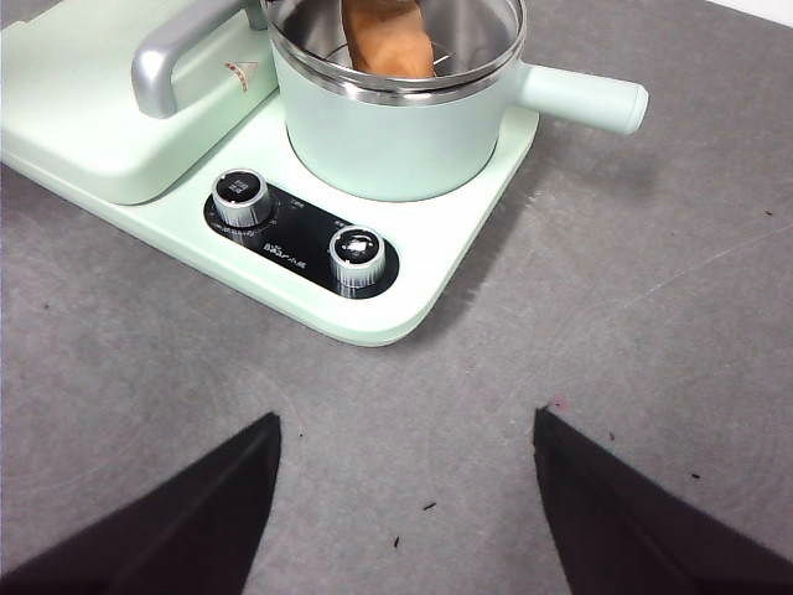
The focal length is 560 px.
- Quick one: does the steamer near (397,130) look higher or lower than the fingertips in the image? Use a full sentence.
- The steamer near (397,130) is higher in the image.
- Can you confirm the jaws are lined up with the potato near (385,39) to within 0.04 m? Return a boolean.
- False
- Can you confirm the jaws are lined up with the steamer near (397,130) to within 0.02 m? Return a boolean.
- False
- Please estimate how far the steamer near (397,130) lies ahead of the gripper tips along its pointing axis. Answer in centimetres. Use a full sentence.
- Along the tool axis, the steamer near (397,130) sits beyond the tool tip by 22.9 cm.
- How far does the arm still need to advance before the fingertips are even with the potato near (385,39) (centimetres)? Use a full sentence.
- Along the tool axis, the potato near (385,39) sits beyond the tool tip by 26.3 cm.
